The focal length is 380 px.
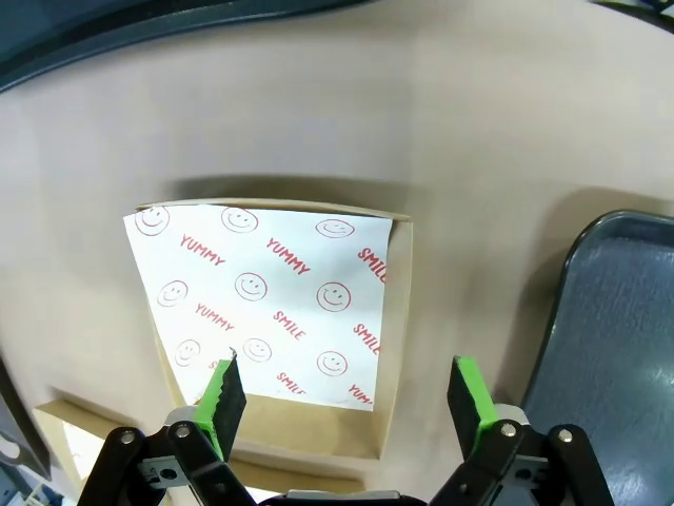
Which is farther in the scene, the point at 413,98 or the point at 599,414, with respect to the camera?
the point at 599,414

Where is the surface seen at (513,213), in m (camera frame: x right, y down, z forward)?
(0.081, -0.023, 0.168)

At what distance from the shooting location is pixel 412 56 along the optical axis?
0.493ft

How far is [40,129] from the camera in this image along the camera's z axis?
189mm

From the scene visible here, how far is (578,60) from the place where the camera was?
0.136 metres

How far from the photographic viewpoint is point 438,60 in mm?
149

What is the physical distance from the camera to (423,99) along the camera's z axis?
6.16 inches

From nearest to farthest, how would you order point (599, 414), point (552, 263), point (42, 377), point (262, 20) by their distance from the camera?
point (262, 20)
point (552, 263)
point (599, 414)
point (42, 377)

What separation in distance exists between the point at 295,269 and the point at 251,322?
0.044m

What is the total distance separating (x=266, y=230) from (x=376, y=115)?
73 mm

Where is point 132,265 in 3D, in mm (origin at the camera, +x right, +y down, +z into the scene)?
(-129, 2, 211)

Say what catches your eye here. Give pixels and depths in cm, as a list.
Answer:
- paper-lined box (393, 349): 18.9 cm

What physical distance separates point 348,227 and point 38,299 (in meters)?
0.268

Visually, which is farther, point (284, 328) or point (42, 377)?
point (42, 377)

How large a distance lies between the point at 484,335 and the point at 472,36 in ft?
0.491

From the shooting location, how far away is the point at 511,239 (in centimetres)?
17.2

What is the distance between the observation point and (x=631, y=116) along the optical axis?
0.140 metres

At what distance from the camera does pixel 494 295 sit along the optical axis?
0.605ft
